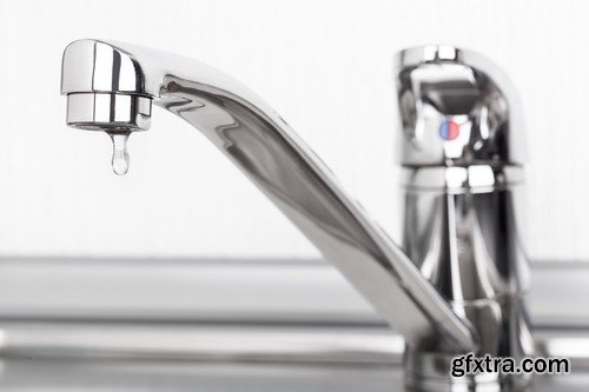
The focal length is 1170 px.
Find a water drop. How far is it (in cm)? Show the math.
Position in the image: (119, 151)
Edges: (119, 131), (120, 174)
Size in the image = √((120 − 119)² + (174 − 131)²) = 43 px
Actual size ≈ 1.3 cm
Depth = focal length × actual size / size in the image = 1170 × 1.3 / 43 = 35.4 cm
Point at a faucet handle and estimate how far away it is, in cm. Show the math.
Position in the image: (455, 110)
Edges: (396, 57), (520, 164)
Size in the image = √((520 − 396)² + (164 − 57)²) = 164 px
Actual size ≈ 6.2 cm
Depth = focal length × actual size / size in the image = 1170 × 6.2 / 164 = 44.2 cm
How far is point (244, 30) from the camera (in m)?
0.561
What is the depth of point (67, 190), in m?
0.573
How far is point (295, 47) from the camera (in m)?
0.557
